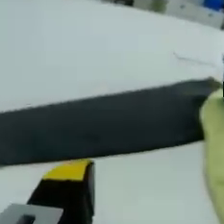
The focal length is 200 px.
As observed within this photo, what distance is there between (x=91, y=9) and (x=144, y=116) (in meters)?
0.659

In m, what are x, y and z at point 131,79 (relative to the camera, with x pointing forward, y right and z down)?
(0.390, 0.037, -0.063)

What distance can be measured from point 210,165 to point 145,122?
110 mm

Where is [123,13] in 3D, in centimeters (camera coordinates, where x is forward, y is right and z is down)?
(83.4, 3.8, -43.0)

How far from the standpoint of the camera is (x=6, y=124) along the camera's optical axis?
24.7 centimetres

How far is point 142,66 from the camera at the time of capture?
0.440 metres

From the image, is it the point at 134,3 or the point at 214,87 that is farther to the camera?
the point at 134,3

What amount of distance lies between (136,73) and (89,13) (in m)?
0.468

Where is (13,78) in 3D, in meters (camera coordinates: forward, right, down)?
(0.326, -0.174, -0.050)

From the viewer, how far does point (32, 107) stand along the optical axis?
0.282 m

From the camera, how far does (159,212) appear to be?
0.623ft

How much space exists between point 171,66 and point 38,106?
32.9 cm

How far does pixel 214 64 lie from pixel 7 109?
542 millimetres

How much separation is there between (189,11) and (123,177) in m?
2.429

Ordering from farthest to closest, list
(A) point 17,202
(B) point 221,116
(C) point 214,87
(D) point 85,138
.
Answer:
(C) point 214,87, (B) point 221,116, (D) point 85,138, (A) point 17,202

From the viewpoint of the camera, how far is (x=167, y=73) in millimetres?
434

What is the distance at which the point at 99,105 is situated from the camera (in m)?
0.313

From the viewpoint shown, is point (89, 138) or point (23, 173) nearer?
point (23, 173)

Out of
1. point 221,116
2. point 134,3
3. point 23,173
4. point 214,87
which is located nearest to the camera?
point 23,173

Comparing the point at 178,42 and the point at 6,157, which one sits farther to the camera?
the point at 178,42

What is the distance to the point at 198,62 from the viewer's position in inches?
20.80

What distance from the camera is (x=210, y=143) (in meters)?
0.266

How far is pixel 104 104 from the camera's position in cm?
31.6
